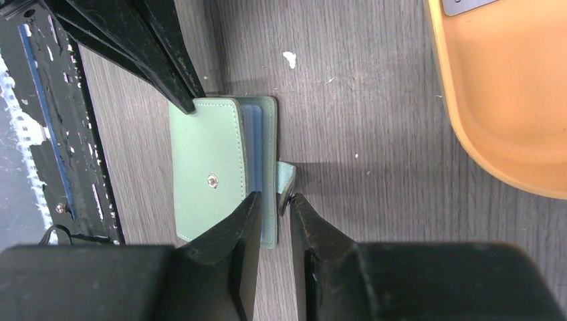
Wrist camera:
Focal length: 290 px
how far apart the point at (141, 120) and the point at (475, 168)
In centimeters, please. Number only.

22.9

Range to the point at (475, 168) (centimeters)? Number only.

14.1

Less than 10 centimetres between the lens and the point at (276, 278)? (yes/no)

no

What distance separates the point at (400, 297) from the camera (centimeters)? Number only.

3.1

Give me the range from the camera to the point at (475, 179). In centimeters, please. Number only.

14.2

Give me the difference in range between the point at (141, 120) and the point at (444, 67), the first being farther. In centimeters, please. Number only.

13.1

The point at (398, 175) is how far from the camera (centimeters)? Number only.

15.8

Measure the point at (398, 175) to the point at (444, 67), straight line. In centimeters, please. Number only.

7.1

